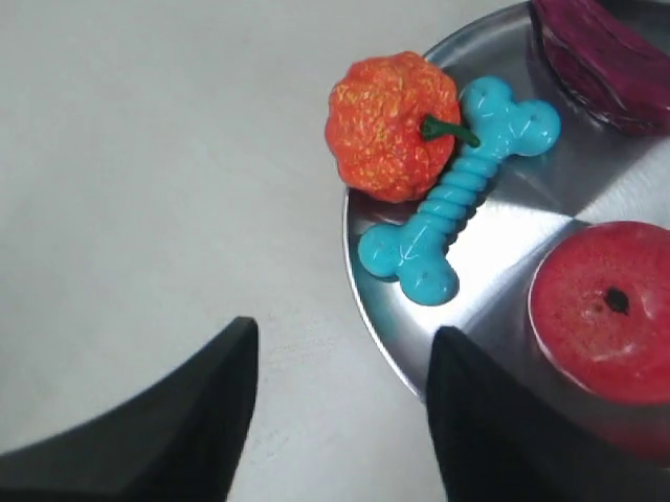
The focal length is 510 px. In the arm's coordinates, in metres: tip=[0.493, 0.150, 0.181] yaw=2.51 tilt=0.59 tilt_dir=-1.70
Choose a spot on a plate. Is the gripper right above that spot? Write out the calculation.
Plate: at (523, 224)
Where the gripper would land: (425, 339)
Error right in the image ≈ 0.053 m
Error up in the image ≈ 0.063 m
Image right, in the arm's axes = (cos(yaw), sin(yaw)) = (cos(2.51), sin(2.51)) = (-0.807, 0.590)
Image up, in the arm's axes = (-sin(yaw), cos(yaw)) = (-0.590, -0.807)
Move = error right × image right + error up × image up = 0.053 × (-0.807, 0.590) + 0.063 × (-0.590, -0.807) = (-0.080, -0.020) m
New position = tip + move = (0.493, 0.150) + (-0.080, -0.020) = (0.413, 0.130) m
Length of the move = √((-0.080)² + (-0.020)²) = 0.082 m
Lined up (within 0.02 m)? 0.082 ≥ 0.02, so no
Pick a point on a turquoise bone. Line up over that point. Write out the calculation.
Turquoise bone: at (455, 194)
Where the gripper would land: (425, 339)
Error right in the image ≈ 0.019 m
Error up in the image ≈ 0.076 m
Image right, in the arm's axes = (cos(yaw), sin(yaw)) = (cos(2.51), sin(2.51)) = (-0.807, 0.590)
Image up, in the arm's axes = (-sin(yaw), cos(yaw)) = (-0.590, -0.807)
Move = error right × image right + error up × image up = 0.019 × (-0.807, 0.590) + 0.076 × (-0.590, -0.807) = (-0.060, -0.050) m
New position = tip + move = (0.493, 0.150) + (-0.060, -0.050) = (0.433, 0.100) m
Length of the move = √((-0.060)² + (-0.050)²) = 0.078 m
Lined up before moving (within 0.02 m)? 0.078 ≥ 0.02, so no
